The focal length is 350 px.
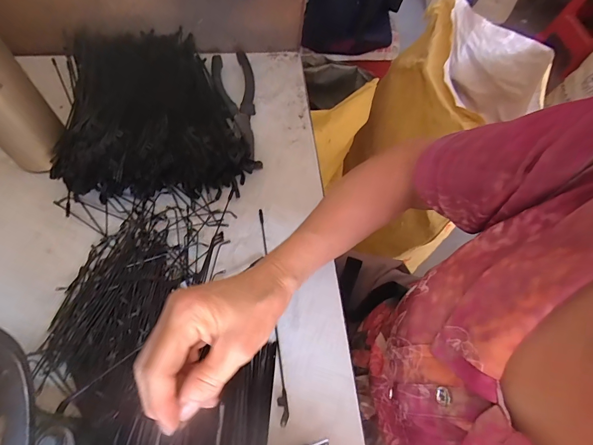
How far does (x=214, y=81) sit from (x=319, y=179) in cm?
19.0

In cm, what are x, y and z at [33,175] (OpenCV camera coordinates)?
(-29.5, -5.3, 39.2)

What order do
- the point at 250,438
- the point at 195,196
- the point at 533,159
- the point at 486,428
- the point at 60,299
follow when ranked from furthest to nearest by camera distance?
1. the point at 195,196
2. the point at 60,299
3. the point at 250,438
4. the point at 533,159
5. the point at 486,428

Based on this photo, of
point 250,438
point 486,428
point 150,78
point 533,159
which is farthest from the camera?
point 150,78

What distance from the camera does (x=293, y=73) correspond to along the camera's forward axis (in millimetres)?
488

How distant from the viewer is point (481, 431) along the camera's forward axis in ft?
0.68

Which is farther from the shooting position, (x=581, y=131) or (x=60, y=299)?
(x=60, y=299)

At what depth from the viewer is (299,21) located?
47.4 centimetres

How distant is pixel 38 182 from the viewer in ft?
1.28

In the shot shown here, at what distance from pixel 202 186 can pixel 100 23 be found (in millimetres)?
268

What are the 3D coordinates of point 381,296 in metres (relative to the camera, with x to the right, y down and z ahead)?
(0.120, 0.105, 0.492)

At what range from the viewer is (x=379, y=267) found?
0.56m

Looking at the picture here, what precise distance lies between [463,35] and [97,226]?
806 mm

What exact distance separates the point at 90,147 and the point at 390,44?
0.86m

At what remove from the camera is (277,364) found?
1.019 feet

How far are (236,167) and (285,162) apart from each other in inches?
2.49

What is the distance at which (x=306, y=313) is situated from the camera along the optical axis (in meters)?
0.34

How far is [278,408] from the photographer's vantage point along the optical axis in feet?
0.97

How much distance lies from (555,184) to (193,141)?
324mm

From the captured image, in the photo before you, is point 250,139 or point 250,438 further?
point 250,139

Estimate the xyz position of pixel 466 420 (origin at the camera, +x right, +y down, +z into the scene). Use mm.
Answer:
(110, 128, 226)

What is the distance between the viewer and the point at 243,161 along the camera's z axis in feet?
1.26
